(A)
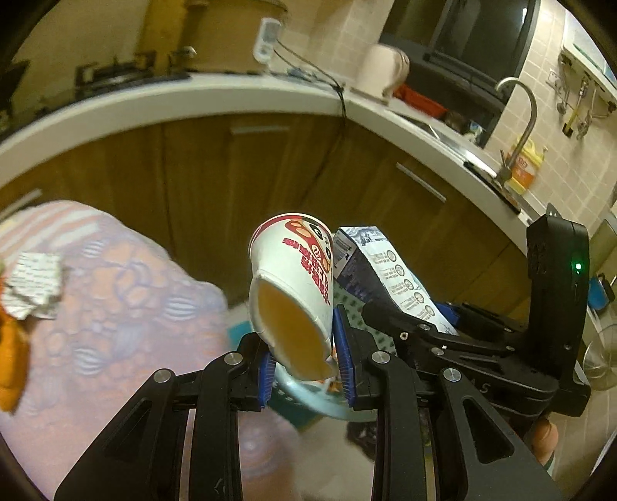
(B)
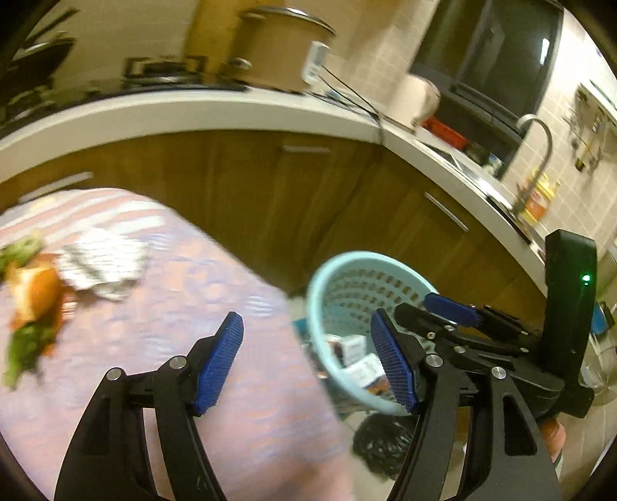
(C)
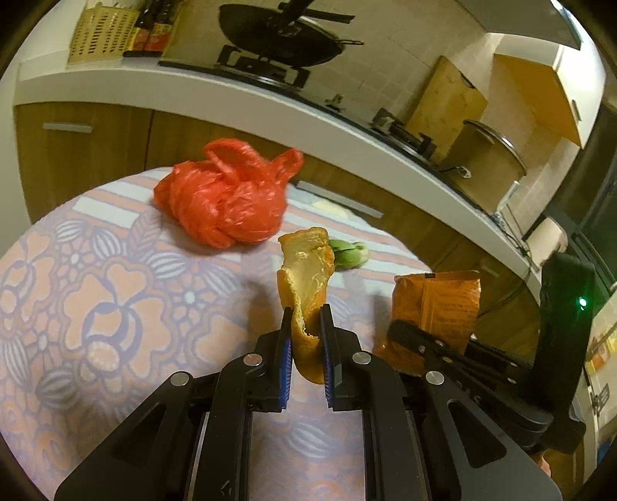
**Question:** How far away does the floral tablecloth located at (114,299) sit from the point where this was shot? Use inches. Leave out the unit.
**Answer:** 4.4

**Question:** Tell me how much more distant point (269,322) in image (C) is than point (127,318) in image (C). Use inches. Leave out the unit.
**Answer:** 2.0

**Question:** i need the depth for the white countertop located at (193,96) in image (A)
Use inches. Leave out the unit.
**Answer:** 10.7

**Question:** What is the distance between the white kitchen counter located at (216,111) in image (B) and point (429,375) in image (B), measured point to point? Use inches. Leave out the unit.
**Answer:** 15.2

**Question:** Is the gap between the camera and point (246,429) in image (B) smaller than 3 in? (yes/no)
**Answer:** no

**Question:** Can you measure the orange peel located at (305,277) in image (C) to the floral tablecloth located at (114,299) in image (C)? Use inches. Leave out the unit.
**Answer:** 4.9

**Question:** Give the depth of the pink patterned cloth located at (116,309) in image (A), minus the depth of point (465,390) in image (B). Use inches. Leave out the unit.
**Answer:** 3.3

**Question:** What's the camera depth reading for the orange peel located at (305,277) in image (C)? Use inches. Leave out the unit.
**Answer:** 5.1

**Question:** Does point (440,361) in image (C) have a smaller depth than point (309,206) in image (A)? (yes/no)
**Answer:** yes

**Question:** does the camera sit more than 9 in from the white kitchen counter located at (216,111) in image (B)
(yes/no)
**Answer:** yes

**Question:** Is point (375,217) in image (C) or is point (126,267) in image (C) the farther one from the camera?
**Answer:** point (375,217) in image (C)

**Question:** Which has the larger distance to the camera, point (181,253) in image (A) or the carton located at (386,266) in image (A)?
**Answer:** point (181,253) in image (A)

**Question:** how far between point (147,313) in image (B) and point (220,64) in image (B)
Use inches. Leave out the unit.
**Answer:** 25.2

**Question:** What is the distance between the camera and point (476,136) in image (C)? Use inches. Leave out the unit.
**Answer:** 19.5

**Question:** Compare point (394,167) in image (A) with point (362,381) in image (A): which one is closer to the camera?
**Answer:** point (362,381) in image (A)

